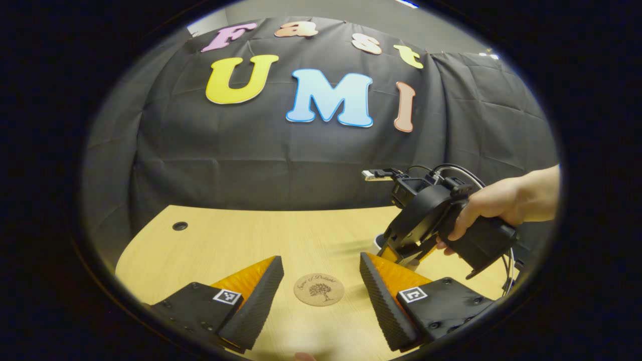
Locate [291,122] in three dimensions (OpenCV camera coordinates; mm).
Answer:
(-129, -307, 639)

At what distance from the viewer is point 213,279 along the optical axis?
0.773ft

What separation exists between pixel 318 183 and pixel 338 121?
1.129 ft

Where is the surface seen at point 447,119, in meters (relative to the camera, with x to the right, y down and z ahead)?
(0.804, -0.472, 0.691)

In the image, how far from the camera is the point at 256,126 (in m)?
0.614

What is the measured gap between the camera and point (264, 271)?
103 mm

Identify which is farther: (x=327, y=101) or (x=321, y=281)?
(x=327, y=101)

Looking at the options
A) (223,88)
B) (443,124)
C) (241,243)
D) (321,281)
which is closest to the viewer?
(321,281)

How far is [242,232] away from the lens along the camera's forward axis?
1.457 ft

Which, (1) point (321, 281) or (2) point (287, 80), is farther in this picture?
(2) point (287, 80)

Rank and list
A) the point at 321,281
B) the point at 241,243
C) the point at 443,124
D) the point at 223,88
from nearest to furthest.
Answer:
the point at 321,281 → the point at 241,243 → the point at 223,88 → the point at 443,124

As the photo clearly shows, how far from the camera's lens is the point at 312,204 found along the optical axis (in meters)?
0.785

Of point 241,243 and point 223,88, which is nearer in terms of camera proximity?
point 241,243

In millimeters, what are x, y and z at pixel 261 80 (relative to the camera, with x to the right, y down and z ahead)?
(-272, -537, 543)

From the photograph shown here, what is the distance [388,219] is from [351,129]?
487 millimetres

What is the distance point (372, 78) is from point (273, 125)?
57.8cm

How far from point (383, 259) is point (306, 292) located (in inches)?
9.45

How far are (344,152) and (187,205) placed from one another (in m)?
0.901

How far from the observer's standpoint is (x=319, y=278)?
303mm

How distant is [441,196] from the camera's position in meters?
0.148

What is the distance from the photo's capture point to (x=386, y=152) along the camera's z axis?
2.491ft

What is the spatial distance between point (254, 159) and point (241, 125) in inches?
7.32

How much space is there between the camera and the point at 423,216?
149 millimetres
